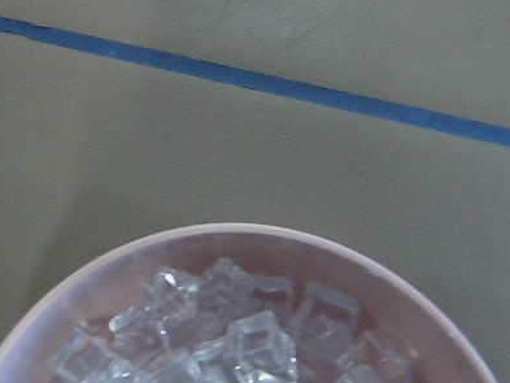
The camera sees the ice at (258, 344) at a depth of 0.25 metres.
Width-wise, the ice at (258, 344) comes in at 0.03 metres.
